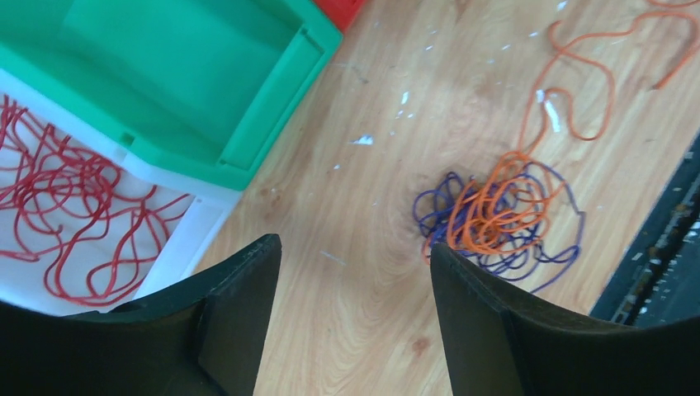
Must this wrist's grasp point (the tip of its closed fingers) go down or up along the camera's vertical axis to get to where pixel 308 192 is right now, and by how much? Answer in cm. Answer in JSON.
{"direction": "up", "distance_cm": 2.5}

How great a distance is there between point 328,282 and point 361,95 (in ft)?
0.479

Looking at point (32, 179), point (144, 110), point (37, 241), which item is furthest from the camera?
point (37, 241)

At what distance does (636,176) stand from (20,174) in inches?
18.04

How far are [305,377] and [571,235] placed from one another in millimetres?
245

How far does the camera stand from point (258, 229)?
0.276 m

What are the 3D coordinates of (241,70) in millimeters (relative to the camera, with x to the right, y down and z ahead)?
(-81, -93, 251)

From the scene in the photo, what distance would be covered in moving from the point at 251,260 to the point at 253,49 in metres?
0.189

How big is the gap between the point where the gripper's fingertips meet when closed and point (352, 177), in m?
0.125

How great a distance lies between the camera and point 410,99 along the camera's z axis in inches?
10.17

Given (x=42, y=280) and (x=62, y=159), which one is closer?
(x=62, y=159)

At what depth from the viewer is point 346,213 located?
274 millimetres

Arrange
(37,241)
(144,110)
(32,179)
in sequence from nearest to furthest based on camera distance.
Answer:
(144,110) < (32,179) < (37,241)

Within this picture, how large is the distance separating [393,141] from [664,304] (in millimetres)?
261

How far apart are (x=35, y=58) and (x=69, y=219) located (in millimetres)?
128

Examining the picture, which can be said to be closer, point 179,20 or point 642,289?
point 179,20

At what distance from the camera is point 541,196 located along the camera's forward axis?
272 millimetres

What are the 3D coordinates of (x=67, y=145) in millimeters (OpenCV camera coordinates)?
(-206, -40, 251)

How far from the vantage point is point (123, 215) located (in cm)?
26.4

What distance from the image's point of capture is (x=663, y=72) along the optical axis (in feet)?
0.838

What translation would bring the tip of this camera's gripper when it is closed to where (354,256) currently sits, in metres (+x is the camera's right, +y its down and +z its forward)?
(-0.001, 0.025, 0.131)

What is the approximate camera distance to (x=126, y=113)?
0.660 feet

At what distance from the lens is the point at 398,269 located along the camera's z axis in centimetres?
28.2

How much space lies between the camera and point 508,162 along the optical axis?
0.874ft

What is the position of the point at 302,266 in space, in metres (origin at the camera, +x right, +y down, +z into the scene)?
(-0.042, 0.051, 0.281)

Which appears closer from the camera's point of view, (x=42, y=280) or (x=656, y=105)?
(x=656, y=105)

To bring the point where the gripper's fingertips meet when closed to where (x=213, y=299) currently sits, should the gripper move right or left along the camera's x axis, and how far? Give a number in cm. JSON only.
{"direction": "left", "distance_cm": 3.3}
